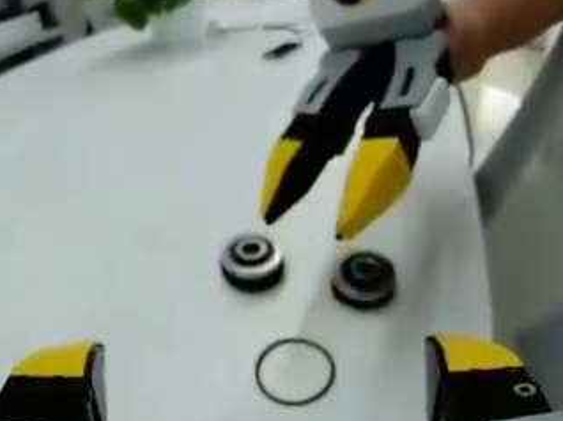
Query: Not the length, the width: how wide is the small metal wheel seen at (248, 259)? Round it. Tell me briefly.
Result: About 4 centimetres across.
Query: How much distance separates the camera from the small metal wheel seen at (248, 259)? Round it. Tell me briefly.
Result: Roughly 24 centimetres.
